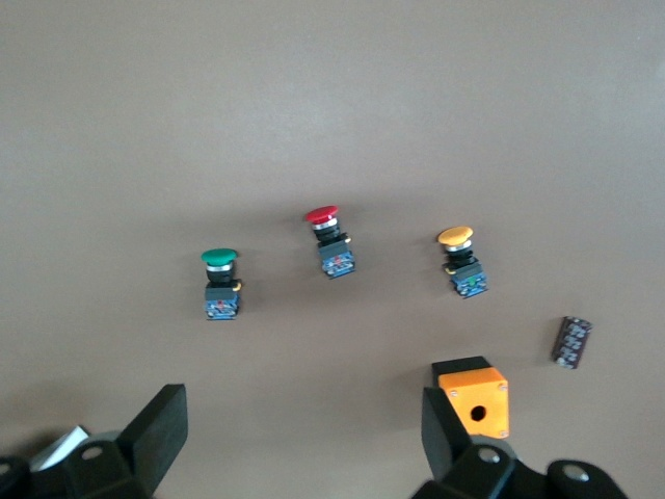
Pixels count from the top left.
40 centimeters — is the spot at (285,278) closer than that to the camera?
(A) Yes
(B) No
B
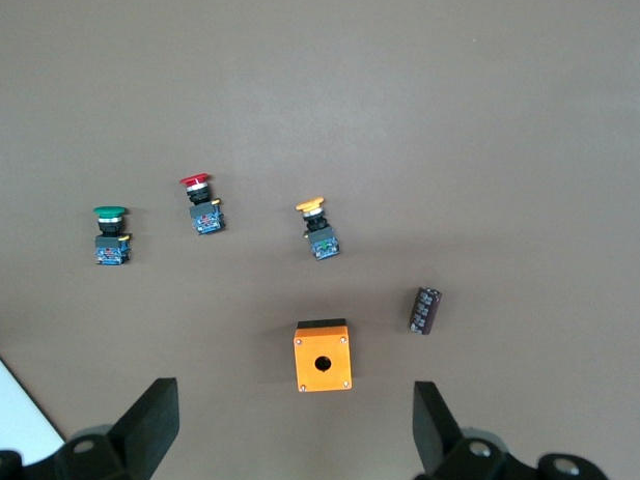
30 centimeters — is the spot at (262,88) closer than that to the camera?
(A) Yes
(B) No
B
